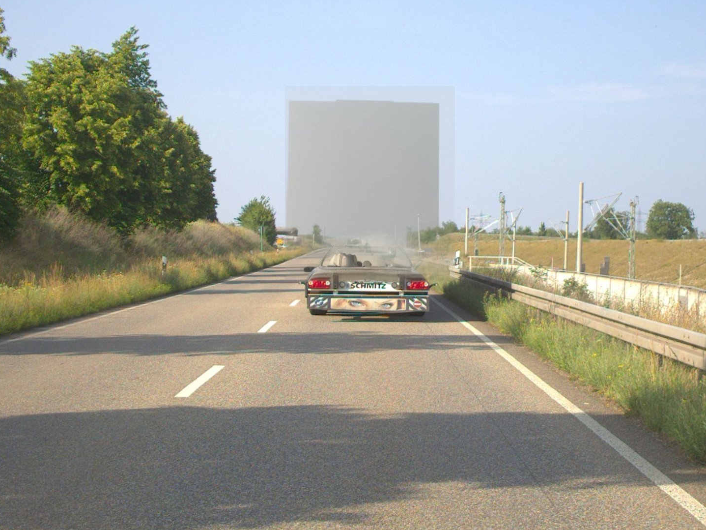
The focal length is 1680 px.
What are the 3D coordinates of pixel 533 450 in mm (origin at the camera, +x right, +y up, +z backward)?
(1358, -1378, -12618)

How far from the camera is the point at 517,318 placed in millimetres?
28182

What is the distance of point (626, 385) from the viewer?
51.5ft

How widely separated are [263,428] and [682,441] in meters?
3.38

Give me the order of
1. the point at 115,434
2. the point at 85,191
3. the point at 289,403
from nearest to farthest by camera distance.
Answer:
1. the point at 115,434
2. the point at 289,403
3. the point at 85,191

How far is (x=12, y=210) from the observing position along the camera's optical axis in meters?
47.8

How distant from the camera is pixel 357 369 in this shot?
20.1 metres

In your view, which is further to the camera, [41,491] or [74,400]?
[74,400]

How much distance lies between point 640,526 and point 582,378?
32.4 feet

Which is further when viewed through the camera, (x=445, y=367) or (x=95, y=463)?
(x=445, y=367)

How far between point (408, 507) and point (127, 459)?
8.63 feet

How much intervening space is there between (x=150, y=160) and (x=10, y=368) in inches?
1694

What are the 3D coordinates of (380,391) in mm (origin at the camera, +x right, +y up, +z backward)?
(282, -1293, -17316)

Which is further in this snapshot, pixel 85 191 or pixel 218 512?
pixel 85 191

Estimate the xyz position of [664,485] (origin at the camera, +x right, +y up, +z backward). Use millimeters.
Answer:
(1992, -1400, -10721)

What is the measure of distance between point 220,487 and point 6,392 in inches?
268

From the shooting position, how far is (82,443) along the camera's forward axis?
12.6 metres

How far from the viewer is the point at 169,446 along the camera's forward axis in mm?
12429

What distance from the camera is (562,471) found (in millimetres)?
11368

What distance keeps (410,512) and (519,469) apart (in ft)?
6.39

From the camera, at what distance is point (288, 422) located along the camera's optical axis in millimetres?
14220

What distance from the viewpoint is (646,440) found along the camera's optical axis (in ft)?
43.2

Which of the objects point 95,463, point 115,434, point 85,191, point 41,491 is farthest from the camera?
point 85,191
